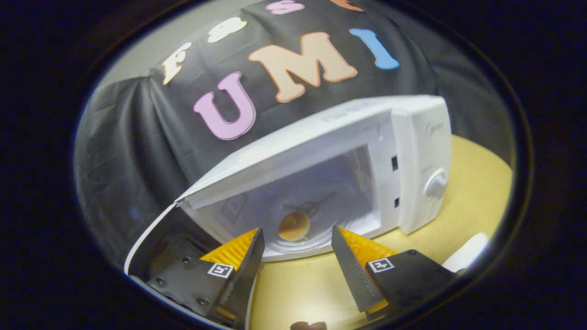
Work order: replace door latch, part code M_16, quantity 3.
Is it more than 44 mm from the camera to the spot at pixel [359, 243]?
yes
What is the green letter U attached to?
The letter U is purple rather than green, and it is on the dark cloth.
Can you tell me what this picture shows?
A two-fingered gripper is in front of a white kitchen appliance on a yellowish table, with colourful letters on dark cloth behind it.
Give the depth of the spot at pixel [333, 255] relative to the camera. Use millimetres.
250 mm
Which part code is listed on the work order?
The part code listed is M_16.
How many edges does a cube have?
Twelve edges
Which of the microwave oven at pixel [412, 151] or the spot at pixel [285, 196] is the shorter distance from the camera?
the microwave oven at pixel [412, 151]
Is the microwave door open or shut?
It's open.
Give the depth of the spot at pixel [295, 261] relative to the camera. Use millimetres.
268 mm
